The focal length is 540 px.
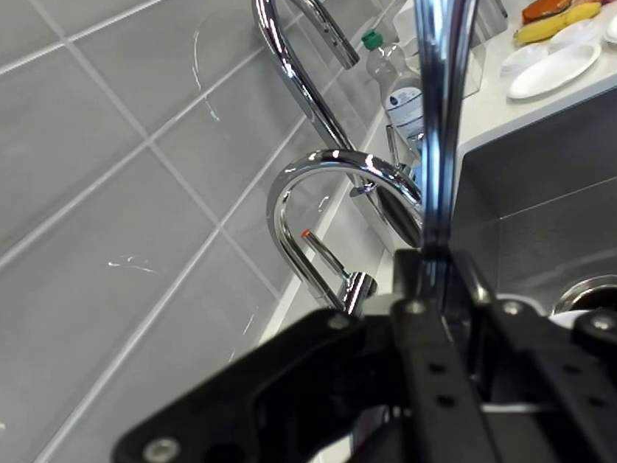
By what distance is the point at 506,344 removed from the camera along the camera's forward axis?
111 millimetres

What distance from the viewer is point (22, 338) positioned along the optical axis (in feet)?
1.192

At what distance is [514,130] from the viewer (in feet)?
2.748

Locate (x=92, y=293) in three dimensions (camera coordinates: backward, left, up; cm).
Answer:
(-41.1, 16.0, -4.6)

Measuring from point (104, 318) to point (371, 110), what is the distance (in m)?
0.598

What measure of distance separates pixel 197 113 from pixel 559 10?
855 mm

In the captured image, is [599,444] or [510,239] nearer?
[599,444]

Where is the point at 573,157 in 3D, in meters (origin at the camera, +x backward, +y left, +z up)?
(-0.836, -0.418, 0.117)

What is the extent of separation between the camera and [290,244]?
486mm

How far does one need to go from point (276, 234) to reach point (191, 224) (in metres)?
0.087

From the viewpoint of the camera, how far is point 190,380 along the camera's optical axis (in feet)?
1.478

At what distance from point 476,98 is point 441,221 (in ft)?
3.010

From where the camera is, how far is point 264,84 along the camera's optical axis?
671mm

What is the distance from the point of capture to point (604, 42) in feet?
2.744

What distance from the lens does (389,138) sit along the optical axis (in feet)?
2.855

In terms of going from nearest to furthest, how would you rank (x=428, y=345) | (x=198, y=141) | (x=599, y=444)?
1. (x=599, y=444)
2. (x=428, y=345)
3. (x=198, y=141)

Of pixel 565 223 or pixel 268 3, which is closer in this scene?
pixel 268 3
